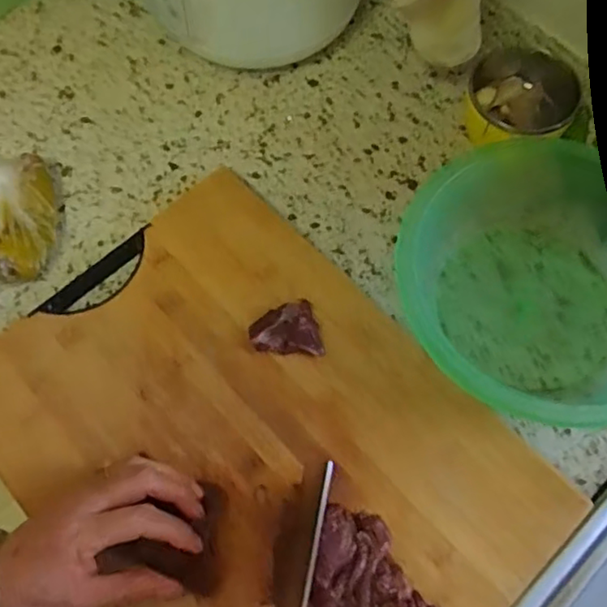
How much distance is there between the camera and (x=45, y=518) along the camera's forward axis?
39.3 centimetres

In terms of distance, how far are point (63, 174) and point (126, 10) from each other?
0.206m

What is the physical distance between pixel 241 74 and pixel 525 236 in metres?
0.313

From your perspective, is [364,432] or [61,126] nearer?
[364,432]

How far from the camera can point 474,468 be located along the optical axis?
43.2cm

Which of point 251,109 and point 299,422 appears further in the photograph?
point 251,109

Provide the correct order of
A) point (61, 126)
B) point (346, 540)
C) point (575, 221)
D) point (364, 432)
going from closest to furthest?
point (346, 540), point (364, 432), point (575, 221), point (61, 126)

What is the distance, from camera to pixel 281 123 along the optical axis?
1.934 feet

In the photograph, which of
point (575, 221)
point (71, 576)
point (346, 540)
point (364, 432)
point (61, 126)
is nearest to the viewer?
point (71, 576)

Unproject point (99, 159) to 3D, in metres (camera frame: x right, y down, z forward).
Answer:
(-0.192, -0.135, 0.577)

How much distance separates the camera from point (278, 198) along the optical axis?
55.9cm

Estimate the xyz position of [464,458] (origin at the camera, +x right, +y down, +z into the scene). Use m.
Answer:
(0.114, 0.110, 0.436)

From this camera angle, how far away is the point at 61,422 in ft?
1.505

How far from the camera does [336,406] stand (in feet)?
1.505

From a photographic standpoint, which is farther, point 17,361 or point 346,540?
point 17,361

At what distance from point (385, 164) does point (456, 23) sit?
0.427 ft

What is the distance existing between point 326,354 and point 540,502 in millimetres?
183

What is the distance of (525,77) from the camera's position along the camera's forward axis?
0.583 metres

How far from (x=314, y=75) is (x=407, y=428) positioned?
0.365 m

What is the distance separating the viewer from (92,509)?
0.379 m

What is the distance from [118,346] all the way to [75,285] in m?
0.069

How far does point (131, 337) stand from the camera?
1.583 ft

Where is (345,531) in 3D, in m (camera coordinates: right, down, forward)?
(0.028, 0.152, 0.409)
